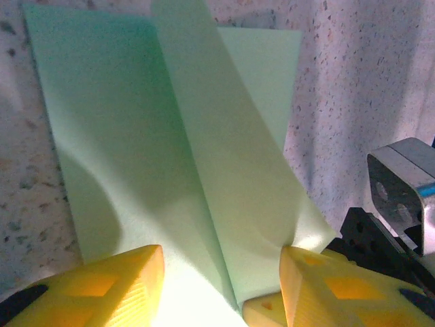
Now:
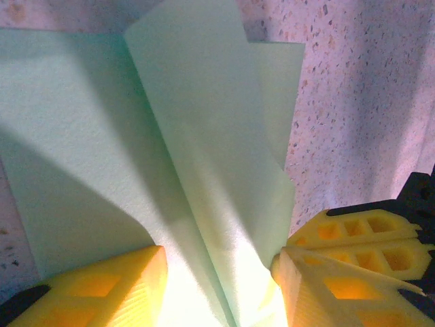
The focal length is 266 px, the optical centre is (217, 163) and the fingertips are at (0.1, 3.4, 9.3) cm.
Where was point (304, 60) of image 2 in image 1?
[306, 49]
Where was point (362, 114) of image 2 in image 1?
[357, 107]
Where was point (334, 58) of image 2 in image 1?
[333, 50]
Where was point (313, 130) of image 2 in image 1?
[313, 115]
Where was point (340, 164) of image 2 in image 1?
[337, 152]
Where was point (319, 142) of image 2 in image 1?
[319, 128]
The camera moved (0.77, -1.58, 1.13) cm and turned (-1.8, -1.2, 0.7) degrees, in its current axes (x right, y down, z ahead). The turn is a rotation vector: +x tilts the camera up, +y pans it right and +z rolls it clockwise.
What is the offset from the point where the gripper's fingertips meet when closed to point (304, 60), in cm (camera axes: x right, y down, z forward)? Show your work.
In image 1: (306, 49)
Lens distortion: small
Corrected for the turn = (306, 49) rotated by (1.8, 1.2, -0.7) degrees = (312, 37)
Parallax in y = 37 - 60 = -23 px
Pixels from centre = 37 - 163 = -126 px
Depth = (focal length × move down - pixels from centre × move ahead) / parallax = (266 × (-1.58) - (-126) × 1.13) / (-23) = (-420.28 - (-142.38)) / (-23) = -277.9 / (-23) = 12.1 cm
Right of the camera = (x - centre x) × depth / focal length = (304 - 217) × 12.1 / 266 = 4.0 cm
Down from the camera = (y - centre y) × depth / focal length = (60 - 163) × 12.1 / 266 = -4.7 cm
Offset = (right, down, depth) - fingertips = (4.0, -4.7, 12.1) - (0.1, 3.4, 9.3) = (3.9, -8.1, 2.8) cm
Is that point where the fingertips would close? no
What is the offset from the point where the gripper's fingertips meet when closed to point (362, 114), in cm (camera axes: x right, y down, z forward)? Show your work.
In image 1: (357, 107)
Lens distortion: small
Corrected for the turn = (357, 107) rotated by (1.8, 1.2, -0.7) degrees = (364, 96)
Parallax in y = 96 - 114 = -18 px
Pixels from centre = 96 - 163 = -67 px
Depth = (focal length × move down - pixels from centre × move ahead) / parallax = (266 × (-1.58) - (-67) × 1.13) / (-18) = (-420.28 - (-75.71)) / (-18) = -344.57 / (-18) = 19.1 cm
Right of the camera ≈ 10.6 cm
Down from the camera ≈ -3.5 cm
Offset = (right, down, depth) - fingertips = (10.6, -3.5, 19.1) - (0.1, 3.4, 9.3) = (10.5, -6.9, 9.8) cm
Is that point where the fingertips would close? no
